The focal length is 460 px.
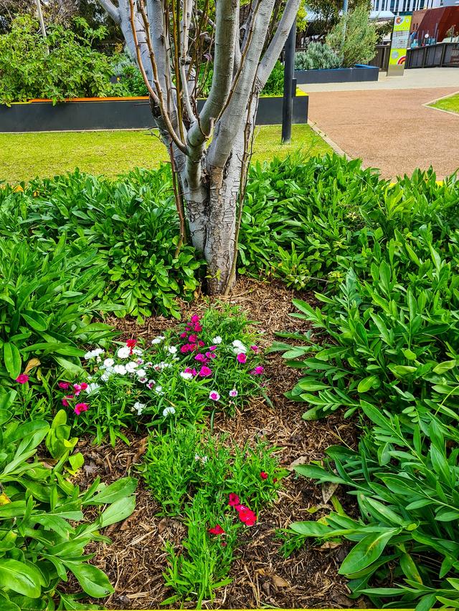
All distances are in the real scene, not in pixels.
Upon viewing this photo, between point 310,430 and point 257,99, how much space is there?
213 centimetres

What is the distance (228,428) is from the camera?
92.3 inches

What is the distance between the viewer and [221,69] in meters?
2.19

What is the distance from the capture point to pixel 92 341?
2635mm

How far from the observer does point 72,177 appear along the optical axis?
4.20 metres

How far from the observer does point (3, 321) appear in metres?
2.32

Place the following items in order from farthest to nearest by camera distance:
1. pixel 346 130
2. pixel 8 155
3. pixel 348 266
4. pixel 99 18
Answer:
pixel 99 18
pixel 346 130
pixel 8 155
pixel 348 266

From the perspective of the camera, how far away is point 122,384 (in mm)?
2332

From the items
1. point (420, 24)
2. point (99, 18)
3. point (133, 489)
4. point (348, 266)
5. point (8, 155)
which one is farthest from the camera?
point (420, 24)

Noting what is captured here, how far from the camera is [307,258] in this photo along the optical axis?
3.36 metres

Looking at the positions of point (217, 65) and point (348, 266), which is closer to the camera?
point (217, 65)

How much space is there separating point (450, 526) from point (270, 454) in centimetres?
79

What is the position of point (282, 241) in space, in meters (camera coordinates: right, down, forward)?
(0.41, -0.49, 3.57)

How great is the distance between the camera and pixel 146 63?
3033mm

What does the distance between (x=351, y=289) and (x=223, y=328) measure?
2.59ft

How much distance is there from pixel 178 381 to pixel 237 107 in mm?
1510

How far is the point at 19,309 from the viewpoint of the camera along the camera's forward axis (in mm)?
2295

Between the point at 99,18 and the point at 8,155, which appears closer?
the point at 8,155

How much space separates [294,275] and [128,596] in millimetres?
2261

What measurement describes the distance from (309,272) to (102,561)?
2.27m

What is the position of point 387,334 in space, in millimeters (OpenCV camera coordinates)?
(765, 139, 2240)

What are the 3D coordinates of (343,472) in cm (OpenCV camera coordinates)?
(48, 70, 195)
